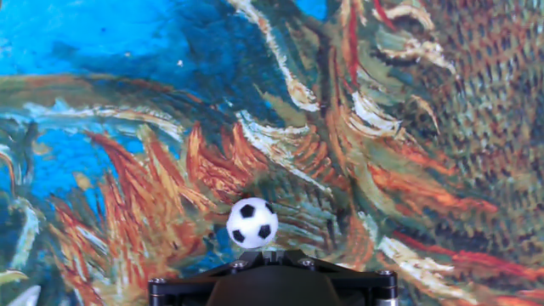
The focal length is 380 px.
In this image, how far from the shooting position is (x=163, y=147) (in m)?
0.276

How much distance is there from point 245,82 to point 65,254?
0.180 meters

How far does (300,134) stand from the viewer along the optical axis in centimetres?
28.4

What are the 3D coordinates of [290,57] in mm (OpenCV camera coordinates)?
(11, -73, 276)

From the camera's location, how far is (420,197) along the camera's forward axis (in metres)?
0.295

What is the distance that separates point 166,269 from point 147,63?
0.494 feet

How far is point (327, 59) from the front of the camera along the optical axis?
0.278 m

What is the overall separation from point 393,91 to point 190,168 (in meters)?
0.159

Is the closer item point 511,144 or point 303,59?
point 303,59

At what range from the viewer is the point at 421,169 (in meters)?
0.293

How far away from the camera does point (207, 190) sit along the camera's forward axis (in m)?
0.283

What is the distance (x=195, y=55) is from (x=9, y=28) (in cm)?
12.6

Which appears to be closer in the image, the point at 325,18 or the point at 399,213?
the point at 325,18

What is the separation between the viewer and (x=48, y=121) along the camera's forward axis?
0.268 meters

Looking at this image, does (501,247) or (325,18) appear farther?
(501,247)

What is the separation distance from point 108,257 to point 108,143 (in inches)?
3.29

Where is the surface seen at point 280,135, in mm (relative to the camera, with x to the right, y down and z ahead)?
(4, -17, 283)

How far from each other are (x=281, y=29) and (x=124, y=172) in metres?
0.152

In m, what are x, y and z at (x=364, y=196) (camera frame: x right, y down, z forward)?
(0.068, 0.029, 0.293)

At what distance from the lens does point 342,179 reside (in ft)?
0.947

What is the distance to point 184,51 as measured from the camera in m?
0.270
